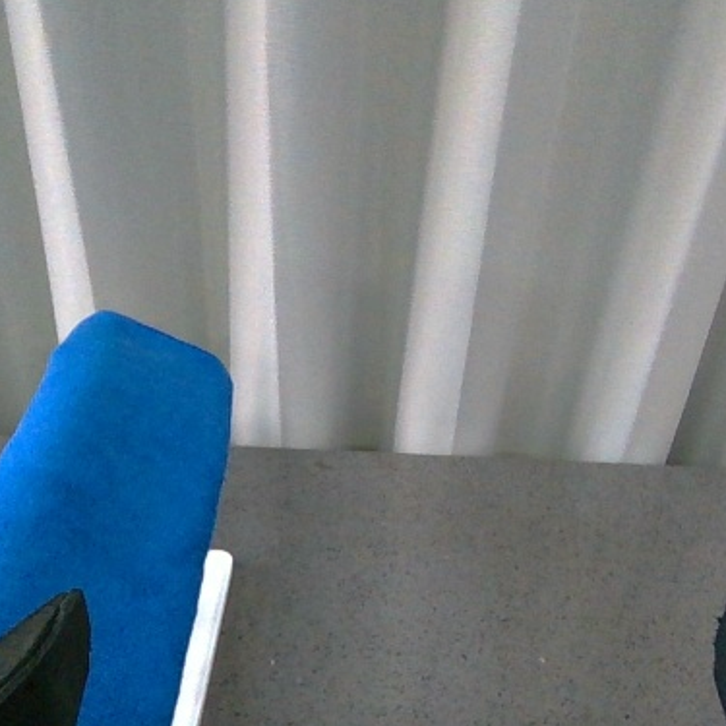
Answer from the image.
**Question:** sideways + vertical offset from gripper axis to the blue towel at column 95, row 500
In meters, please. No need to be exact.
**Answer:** Left: 0.11 meters, down: 0.11 meters.

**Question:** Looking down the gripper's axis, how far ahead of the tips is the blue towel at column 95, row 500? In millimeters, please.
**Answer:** 206 millimeters.

